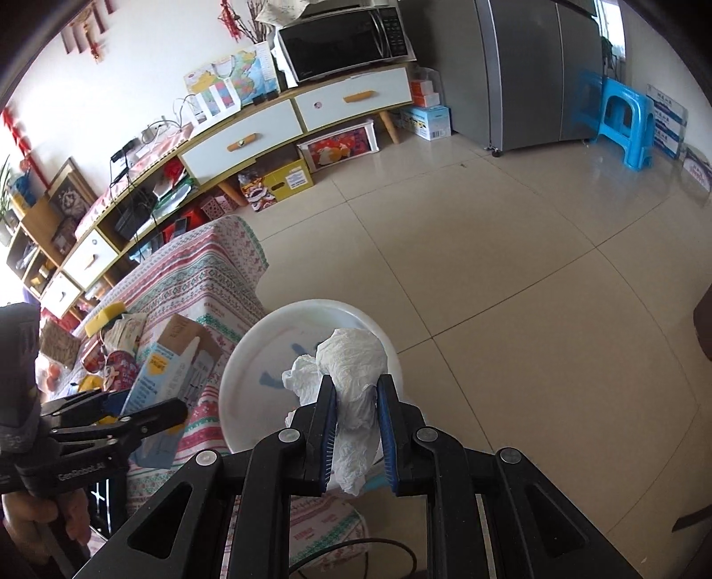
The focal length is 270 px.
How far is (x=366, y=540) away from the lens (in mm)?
290

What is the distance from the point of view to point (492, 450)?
1.347 feet

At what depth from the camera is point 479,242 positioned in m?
0.667

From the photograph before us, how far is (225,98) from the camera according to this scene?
0.744m

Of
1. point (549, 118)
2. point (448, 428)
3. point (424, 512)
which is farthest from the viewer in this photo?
point (549, 118)

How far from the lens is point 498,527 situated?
4.8 cm

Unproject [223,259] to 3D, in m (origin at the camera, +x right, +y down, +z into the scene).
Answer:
(-0.225, -0.090, 0.413)

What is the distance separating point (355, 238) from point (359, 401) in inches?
28.27

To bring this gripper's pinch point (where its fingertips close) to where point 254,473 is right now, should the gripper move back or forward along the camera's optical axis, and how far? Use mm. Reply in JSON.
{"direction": "back", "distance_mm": 72}

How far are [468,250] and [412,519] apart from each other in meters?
0.627

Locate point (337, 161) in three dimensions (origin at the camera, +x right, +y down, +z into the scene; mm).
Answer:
(-92, -673, 1080)

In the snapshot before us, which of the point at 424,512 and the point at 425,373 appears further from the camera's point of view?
the point at 425,373

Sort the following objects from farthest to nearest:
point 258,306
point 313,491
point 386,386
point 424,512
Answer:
1. point 258,306
2. point 424,512
3. point 386,386
4. point 313,491

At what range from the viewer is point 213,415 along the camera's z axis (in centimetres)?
23.7

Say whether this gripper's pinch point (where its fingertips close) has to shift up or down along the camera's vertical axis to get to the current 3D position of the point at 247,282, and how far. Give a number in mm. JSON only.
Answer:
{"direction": "up", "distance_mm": 99}

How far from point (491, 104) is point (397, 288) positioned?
2.681ft

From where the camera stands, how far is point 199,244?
41.7cm

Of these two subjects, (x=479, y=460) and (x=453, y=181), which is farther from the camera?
(x=453, y=181)

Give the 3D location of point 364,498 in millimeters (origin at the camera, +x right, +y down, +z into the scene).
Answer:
(11, 333, 414)

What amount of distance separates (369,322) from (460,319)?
1.262 ft

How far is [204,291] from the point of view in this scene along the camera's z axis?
0.340 m

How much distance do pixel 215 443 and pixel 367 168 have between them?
1083mm

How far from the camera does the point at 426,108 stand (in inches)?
37.36

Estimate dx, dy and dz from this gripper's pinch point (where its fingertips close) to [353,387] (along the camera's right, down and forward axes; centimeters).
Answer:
(-0.3, -0.5, -1.5)

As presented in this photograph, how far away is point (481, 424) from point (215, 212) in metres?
1.287

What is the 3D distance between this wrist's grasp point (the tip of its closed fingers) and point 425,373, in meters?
0.426

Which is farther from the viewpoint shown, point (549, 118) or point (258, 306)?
point (549, 118)
